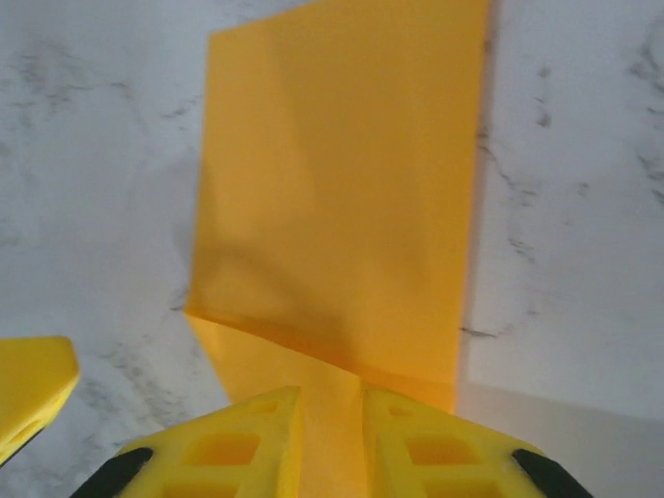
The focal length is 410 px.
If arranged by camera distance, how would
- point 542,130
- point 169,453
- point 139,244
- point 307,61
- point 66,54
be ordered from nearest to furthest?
1. point 169,453
2. point 542,130
3. point 307,61
4. point 139,244
5. point 66,54

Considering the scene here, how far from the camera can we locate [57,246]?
21.1cm

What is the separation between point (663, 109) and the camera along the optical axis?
0.076 meters

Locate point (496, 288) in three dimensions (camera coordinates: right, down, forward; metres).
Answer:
(0.037, 0.008, 0.092)

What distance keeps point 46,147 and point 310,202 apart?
180 millimetres

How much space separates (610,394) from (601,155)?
0.048 meters

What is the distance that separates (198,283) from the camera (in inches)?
5.86

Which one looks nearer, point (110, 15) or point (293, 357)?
point (293, 357)

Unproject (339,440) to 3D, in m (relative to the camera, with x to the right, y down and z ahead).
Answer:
(0.002, 0.052, 0.113)

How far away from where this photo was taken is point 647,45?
7.7cm

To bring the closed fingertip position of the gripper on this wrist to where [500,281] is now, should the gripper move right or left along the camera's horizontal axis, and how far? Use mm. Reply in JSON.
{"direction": "right", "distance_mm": 38}

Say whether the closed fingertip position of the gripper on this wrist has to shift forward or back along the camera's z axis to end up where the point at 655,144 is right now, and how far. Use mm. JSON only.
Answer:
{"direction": "back", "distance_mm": 17}

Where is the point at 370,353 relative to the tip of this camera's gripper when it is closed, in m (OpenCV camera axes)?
(0.010, -0.009, 0.016)

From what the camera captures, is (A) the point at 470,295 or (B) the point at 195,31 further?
(B) the point at 195,31

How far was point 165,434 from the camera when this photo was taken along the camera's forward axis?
0.225 ft

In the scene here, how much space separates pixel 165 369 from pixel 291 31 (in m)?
0.131

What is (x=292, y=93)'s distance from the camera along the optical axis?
12.4cm

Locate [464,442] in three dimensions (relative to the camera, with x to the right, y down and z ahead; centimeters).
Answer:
(2.2, 3.2, 6.8)

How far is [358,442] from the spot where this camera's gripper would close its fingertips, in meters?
0.023

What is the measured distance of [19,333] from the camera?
239 mm

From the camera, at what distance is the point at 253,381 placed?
0.432 feet

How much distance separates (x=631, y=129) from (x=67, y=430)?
0.850ft

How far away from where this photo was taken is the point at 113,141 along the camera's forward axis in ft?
0.589

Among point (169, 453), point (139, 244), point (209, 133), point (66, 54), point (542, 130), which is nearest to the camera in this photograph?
point (169, 453)

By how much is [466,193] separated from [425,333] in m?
0.035

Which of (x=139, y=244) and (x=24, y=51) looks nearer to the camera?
(x=139, y=244)

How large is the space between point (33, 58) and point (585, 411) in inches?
11.53
